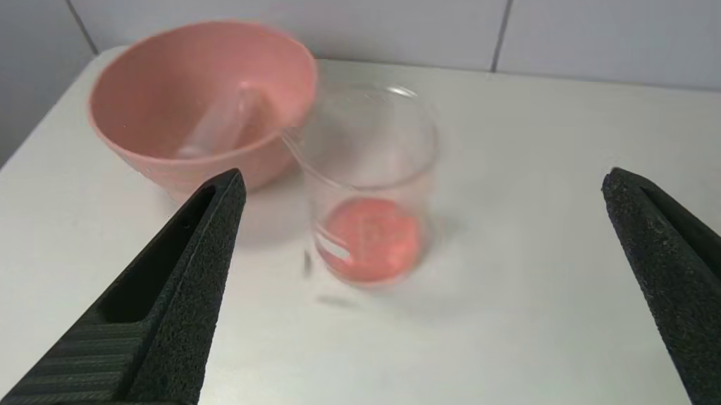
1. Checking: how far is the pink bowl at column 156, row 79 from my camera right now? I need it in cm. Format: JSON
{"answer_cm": 35.5}
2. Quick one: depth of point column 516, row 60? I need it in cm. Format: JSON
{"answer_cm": 41.7}
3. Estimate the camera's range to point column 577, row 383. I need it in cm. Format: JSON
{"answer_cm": 26.0}
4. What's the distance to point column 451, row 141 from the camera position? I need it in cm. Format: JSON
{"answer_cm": 38.0}
